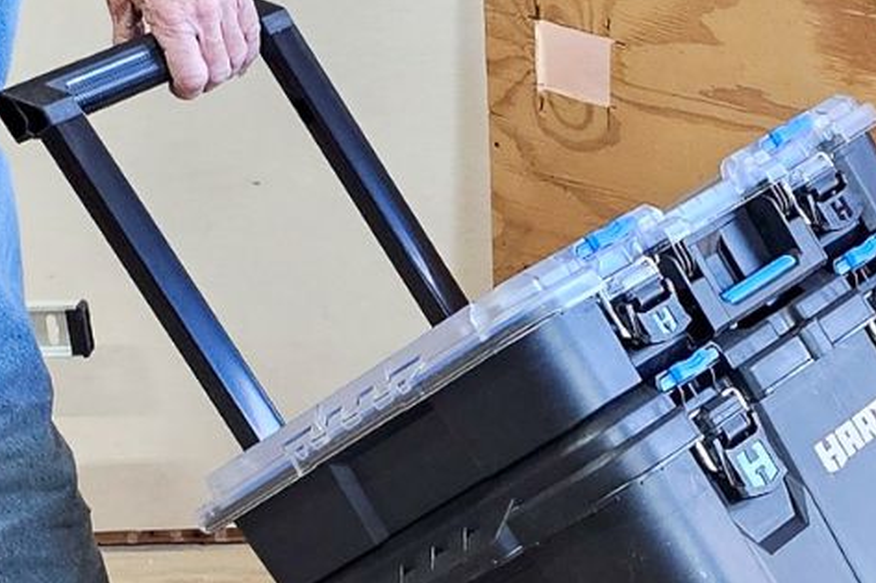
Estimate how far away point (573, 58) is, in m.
2.061
